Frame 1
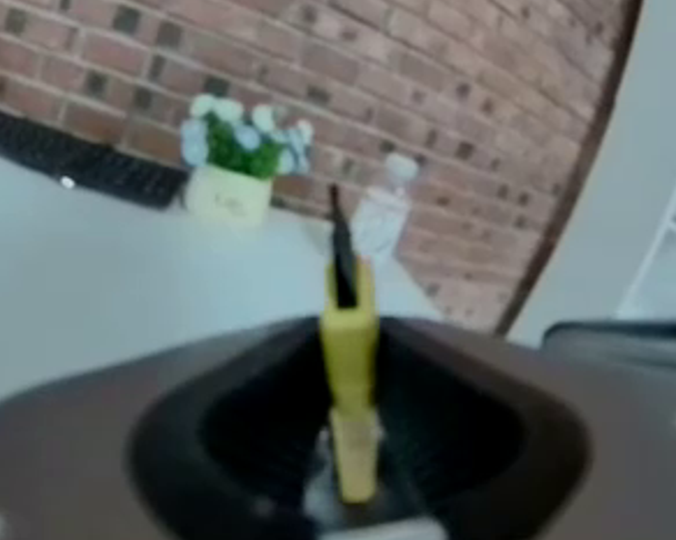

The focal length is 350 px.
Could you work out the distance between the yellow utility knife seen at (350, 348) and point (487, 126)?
Approx. 738 millimetres.

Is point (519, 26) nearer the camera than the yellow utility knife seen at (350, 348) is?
No.

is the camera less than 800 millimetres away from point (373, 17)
Yes.

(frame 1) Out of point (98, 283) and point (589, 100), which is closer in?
Point (98, 283).

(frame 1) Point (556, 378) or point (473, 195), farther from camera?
Point (473, 195).

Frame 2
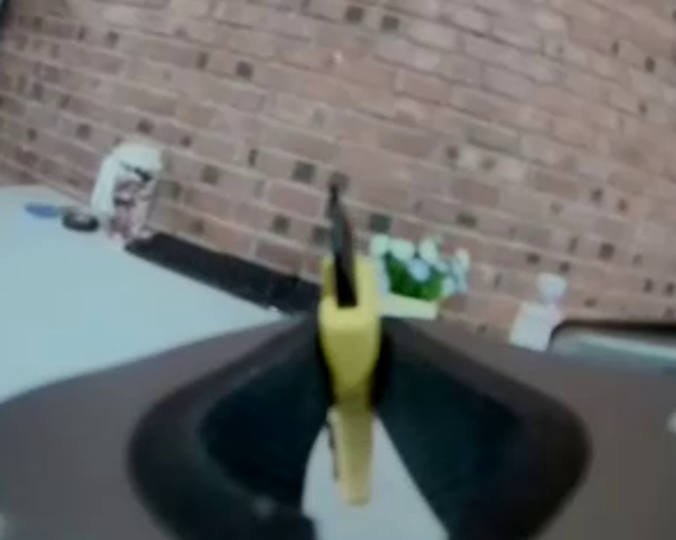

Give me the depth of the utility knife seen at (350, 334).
Approx. 103 millimetres.

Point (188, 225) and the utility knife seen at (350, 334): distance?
Approx. 700 millimetres.

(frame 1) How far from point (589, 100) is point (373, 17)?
Approx. 675 millimetres.

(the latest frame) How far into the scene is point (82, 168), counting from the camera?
Approx. 696 millimetres.

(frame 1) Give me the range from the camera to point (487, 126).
Approx. 681 millimetres.

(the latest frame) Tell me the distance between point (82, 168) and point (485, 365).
Approx. 914 millimetres.

